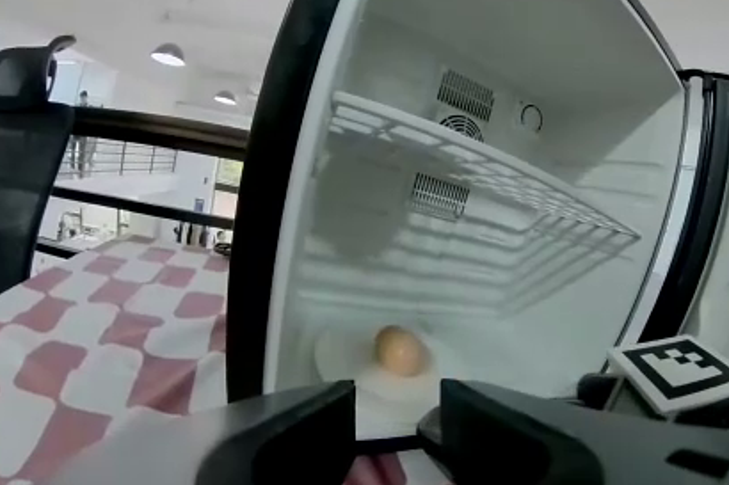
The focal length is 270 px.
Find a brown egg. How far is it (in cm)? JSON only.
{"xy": [402, 354], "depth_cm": 23.1}
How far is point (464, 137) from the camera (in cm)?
14.9
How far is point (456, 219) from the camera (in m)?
0.384
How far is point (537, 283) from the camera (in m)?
0.393
